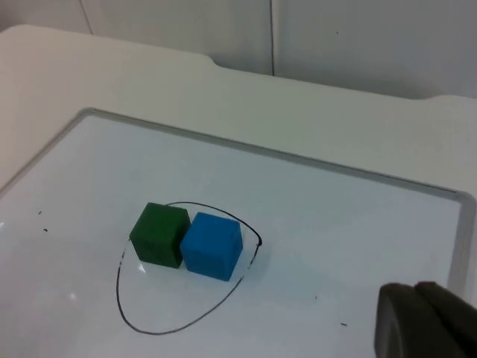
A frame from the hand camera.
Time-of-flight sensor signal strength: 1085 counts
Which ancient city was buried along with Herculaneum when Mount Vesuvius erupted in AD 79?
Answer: Pompeii
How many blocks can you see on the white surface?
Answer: Two blocks
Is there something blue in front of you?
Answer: Yes, there is
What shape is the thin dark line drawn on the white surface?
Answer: A rough oval loop
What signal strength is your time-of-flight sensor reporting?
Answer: The time-of-flight sensor is reporting a signal strength of 1085 counts.
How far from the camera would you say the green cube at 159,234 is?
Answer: 48.2 cm
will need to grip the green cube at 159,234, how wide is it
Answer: 5.4 cm
